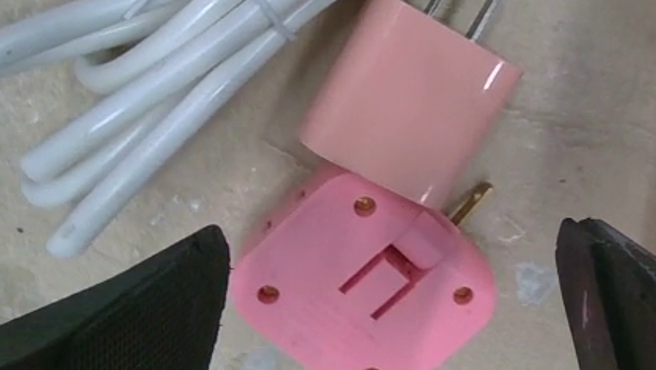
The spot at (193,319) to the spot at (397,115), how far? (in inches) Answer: I'd say 2.5 in.
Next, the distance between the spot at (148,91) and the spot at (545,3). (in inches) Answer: approx 4.1 in
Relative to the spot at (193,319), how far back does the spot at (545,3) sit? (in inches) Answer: About 1.6 in.
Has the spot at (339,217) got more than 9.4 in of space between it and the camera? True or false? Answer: False
